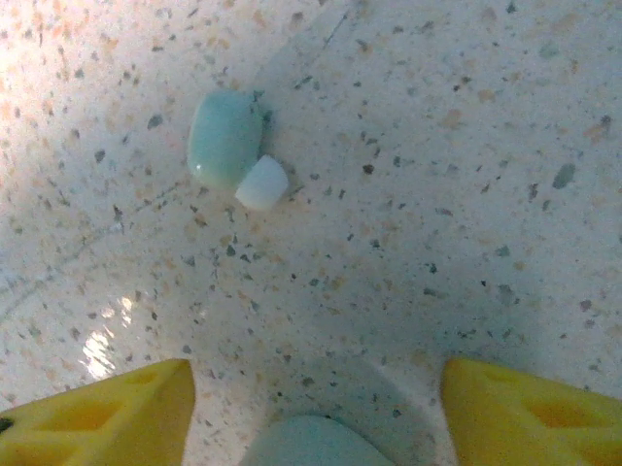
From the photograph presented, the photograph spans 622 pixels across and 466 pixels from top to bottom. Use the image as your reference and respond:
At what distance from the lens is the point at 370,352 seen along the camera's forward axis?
0.315 ft

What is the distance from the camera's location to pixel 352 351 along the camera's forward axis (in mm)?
97

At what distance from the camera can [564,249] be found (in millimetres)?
83

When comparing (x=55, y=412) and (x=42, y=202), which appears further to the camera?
(x=42, y=202)

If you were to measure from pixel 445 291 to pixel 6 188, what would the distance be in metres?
0.122

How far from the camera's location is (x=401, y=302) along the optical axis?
9.2cm

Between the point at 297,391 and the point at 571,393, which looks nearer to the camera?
the point at 571,393

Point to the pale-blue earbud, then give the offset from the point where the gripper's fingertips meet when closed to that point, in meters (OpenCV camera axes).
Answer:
(225, 139), offset (-0.019, -0.055, -0.015)

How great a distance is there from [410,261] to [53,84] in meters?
0.101

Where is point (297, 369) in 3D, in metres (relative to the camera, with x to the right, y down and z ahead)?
(-0.004, 0.035, 0.101)

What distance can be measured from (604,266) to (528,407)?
37 millimetres

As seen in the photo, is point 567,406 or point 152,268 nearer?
point 567,406

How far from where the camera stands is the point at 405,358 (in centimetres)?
9.5

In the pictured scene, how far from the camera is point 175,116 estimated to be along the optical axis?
3.68 inches

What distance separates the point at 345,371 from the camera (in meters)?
0.098

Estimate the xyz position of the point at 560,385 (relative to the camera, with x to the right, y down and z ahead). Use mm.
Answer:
(48, 29, 73)

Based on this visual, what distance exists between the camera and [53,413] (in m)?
0.066
